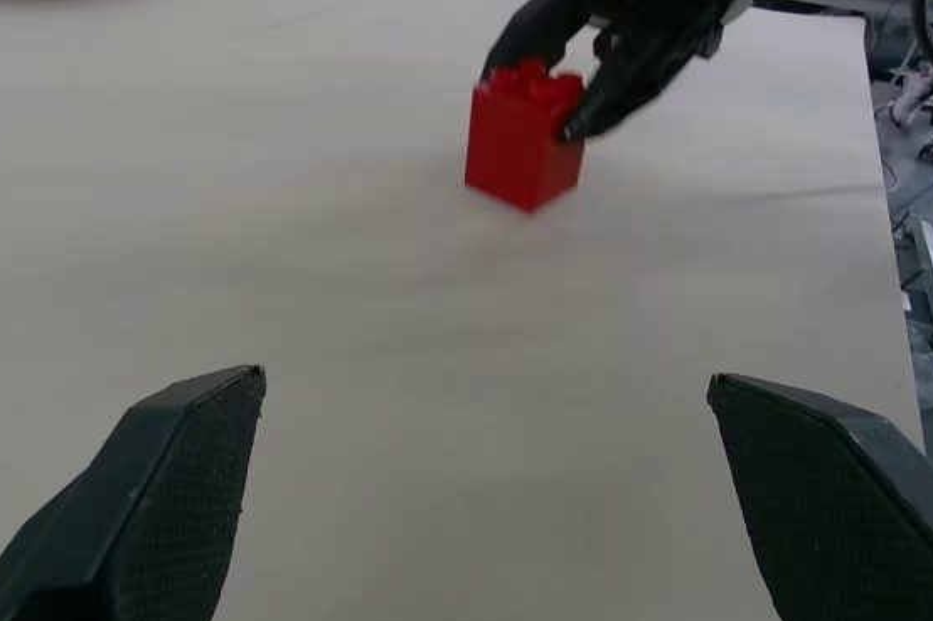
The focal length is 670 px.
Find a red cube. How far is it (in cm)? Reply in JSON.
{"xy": [516, 159], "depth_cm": 27.9}
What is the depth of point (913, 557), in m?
0.06
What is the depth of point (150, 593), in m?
0.06
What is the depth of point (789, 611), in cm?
7.9
